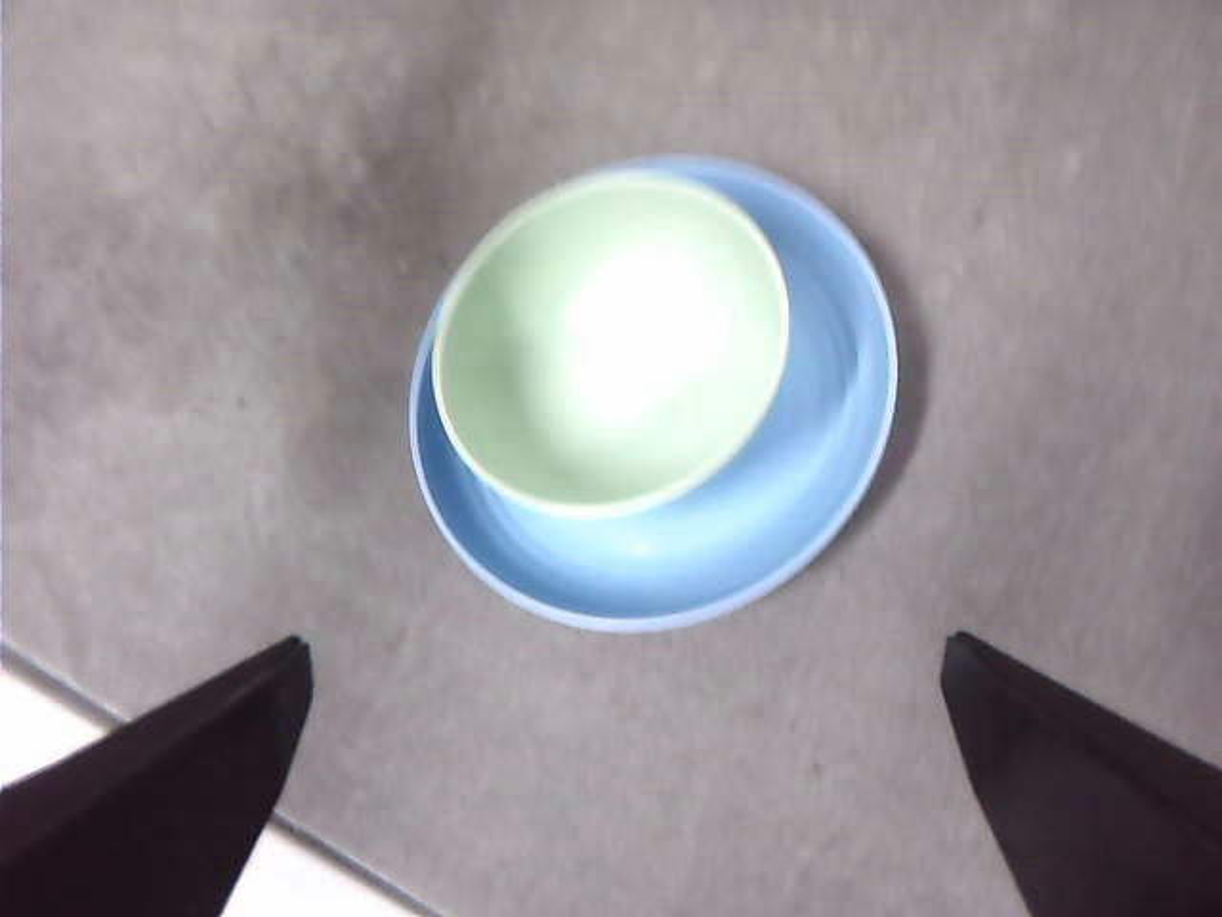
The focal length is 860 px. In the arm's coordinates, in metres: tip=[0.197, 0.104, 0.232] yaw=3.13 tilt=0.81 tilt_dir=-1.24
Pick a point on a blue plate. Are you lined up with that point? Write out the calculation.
Blue plate: pixel (684, 562)
Spot straight below the gripper: (814, 748)
Gap right in the picture ≈ -0.044 m
Gap up in the picture ≈ 0.067 m
Picture right, in the arm's axes = (cos(yaw), sin(yaw)) = (cos(3.13), sin(3.13)) = (-1.000, 0.012)
Picture up, in the arm's axes = (-sin(yaw), cos(yaw)) = (-0.012, -1.000)
Move = gap right × picture right + gap up × picture up = -0.044 × (-1.000, 0.012) + 0.067 × (-0.012, -1.000) = (0.043, -0.068) m
Target = tip + move = (0.197, 0.104) + (0.043, -0.068) = (0.240, 0.036) m
Length of the move = √(0.043² + (-0.068)²) = 0.080 m
Lined up (within 0.02 m)? 0.080 ≥ 0.02, so no
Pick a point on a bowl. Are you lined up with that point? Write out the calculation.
Bowl: pixel (613, 344)
Spot straight below the gripper: (814, 748)
Gap right in the picture ≈ -0.073 m
Gap up in the picture ≈ 0.166 m
Picture right, in the arm's axes = (cos(yaw), sin(yaw)) = (cos(3.13), sin(3.13)) = (-1.000, 0.012)
Picture up, in the arm's axes = (-sin(yaw), cos(yaw)) = (-0.012, -1.000)
Move = gap right × picture right + gap up × picture up = -0.073 × (-1.000, 0.012) + 0.166 × (-0.012, -1.000) = (0.071, -0.167) m
Target = tip + move = (0.197, 0.104) + (0.071, -0.167) = (0.268, -0.063) m
Length of the move = √(0.071² + (-0.167)²) = 0.181 m
Lined up (within 0.02 m)? 0.181 ≥ 0.02, so no
